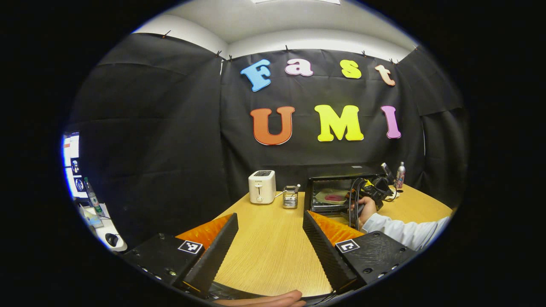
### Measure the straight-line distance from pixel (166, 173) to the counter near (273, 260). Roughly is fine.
It comes to 68 cm.

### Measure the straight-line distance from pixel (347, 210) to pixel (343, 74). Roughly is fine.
It comes to 107 cm.

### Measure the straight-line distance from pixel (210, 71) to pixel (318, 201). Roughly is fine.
It comes to 116 cm.

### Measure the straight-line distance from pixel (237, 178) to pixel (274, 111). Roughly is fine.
It comes to 61 cm.

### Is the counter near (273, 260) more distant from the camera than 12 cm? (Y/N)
Y

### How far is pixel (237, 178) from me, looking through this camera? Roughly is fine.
I'd estimate 98 cm.

